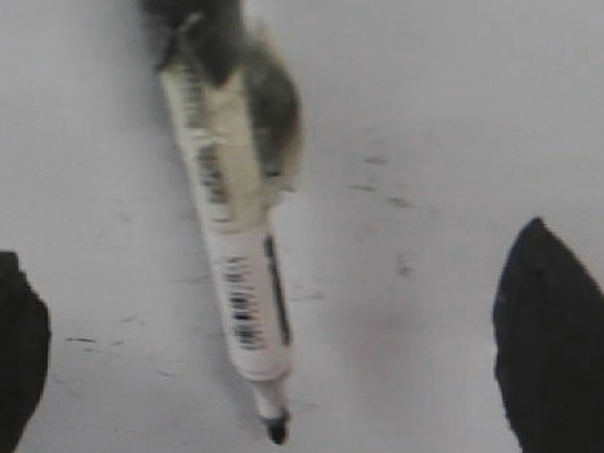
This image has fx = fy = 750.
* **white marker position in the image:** 223,188
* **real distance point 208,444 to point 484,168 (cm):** 10.9
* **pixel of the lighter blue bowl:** Lighter blue bowl not visible.
